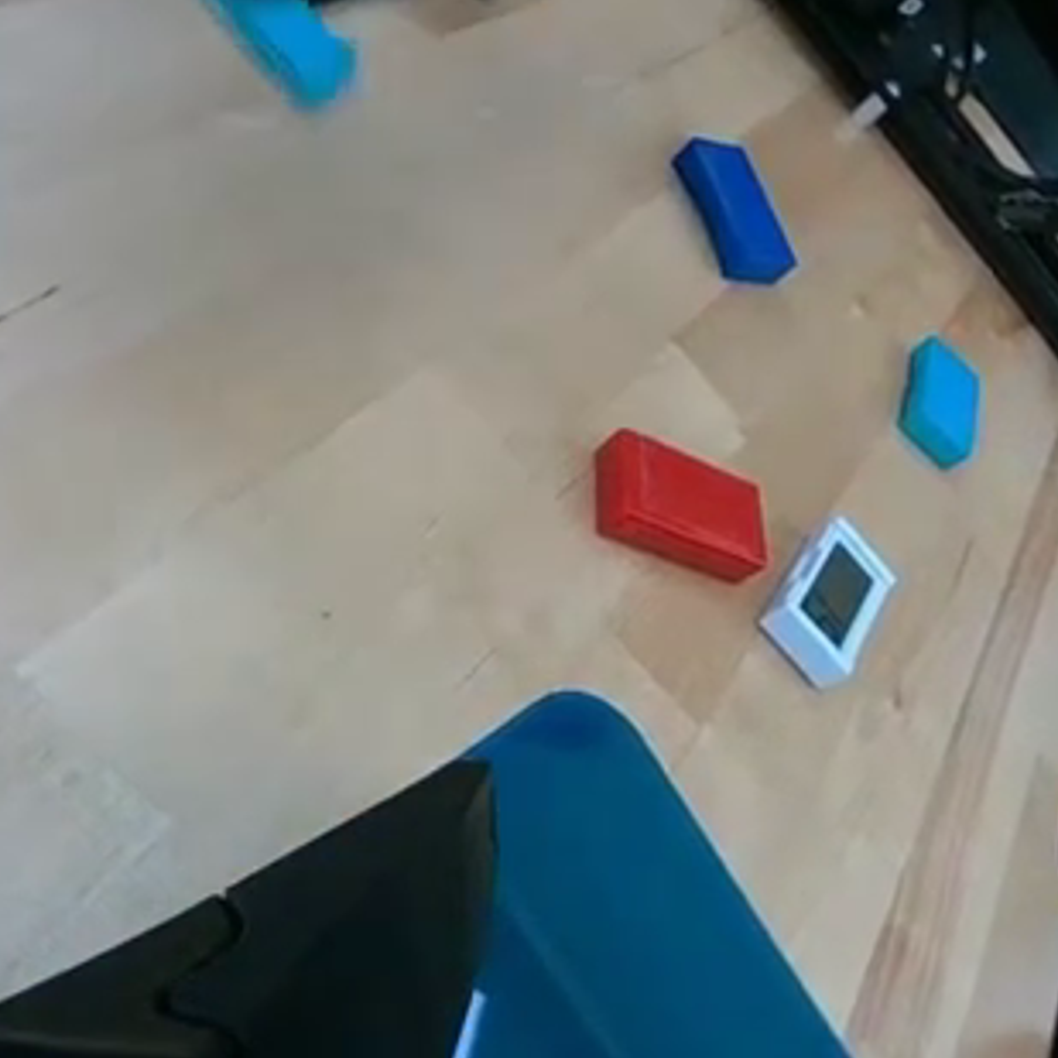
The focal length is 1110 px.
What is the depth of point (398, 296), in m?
0.347
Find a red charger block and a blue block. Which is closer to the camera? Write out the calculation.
Red charger block: pixel (676, 505), depth ≈ 36.8 cm
Blue block: pixel (713, 162), depth ≈ 47.6 cm
Compare the depths: 36.8 < 47.6
Closer to the camera: red charger block
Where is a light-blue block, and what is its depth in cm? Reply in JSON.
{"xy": [943, 378], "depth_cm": 54.2}
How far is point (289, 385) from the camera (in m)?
0.307
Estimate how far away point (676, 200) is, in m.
0.474
